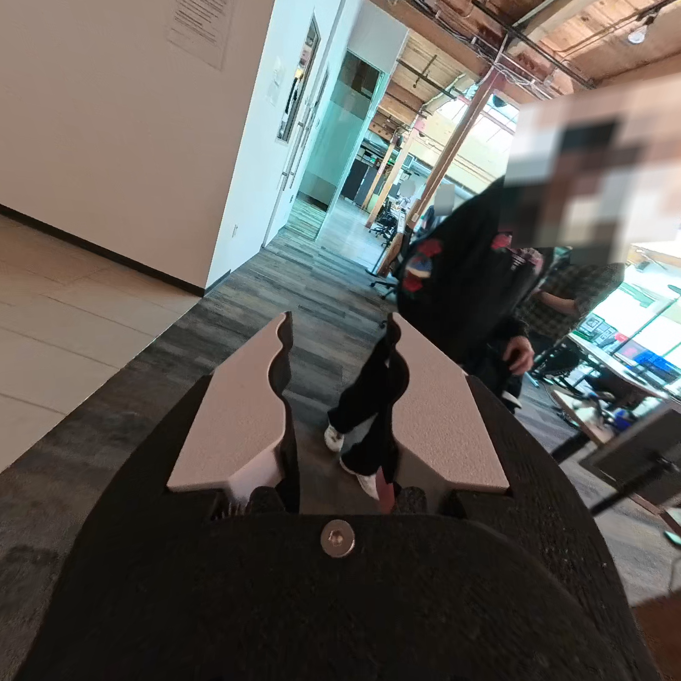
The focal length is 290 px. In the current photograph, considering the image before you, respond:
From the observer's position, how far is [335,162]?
438.5 cm

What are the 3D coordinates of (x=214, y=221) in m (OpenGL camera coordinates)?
(-0.842, 0.799, -1.913)

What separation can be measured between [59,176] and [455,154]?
4.559 meters

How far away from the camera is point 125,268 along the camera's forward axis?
206.2 centimetres

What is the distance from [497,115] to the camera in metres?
4.413

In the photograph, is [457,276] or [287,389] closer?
[457,276]

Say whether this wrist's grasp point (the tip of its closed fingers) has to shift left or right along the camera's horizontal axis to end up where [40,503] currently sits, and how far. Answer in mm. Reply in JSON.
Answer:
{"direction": "left", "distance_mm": 954}

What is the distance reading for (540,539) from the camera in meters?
0.054

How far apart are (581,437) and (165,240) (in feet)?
10.030

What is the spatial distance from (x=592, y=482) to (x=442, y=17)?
5401 millimetres

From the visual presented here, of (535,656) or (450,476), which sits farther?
(450,476)

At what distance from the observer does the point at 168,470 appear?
2.57 inches

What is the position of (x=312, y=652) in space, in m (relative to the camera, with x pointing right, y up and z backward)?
(-0.004, -0.042, -0.039)

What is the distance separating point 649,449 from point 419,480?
3.911 feet

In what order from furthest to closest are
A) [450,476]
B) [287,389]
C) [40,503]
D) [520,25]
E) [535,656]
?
[520,25]
[287,389]
[40,503]
[450,476]
[535,656]

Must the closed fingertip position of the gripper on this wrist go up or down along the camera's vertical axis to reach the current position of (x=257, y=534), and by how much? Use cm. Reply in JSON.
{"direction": "down", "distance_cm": 4.8}

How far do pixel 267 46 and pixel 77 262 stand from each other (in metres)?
1.739

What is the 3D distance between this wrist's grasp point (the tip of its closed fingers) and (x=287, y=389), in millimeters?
1736

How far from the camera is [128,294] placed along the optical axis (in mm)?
1853

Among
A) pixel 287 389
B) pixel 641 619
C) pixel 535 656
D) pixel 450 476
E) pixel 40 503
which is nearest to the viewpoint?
pixel 535 656

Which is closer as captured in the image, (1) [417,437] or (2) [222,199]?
(1) [417,437]

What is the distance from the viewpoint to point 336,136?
4220 mm

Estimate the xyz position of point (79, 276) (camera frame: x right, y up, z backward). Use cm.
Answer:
(-163.3, 39.8, -178.6)

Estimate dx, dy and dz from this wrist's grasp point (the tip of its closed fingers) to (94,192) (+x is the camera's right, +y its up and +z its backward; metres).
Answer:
(-1.576, 0.939, -1.681)

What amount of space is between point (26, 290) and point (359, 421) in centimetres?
189.5

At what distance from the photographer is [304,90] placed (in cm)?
252.3

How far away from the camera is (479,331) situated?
0.940 m
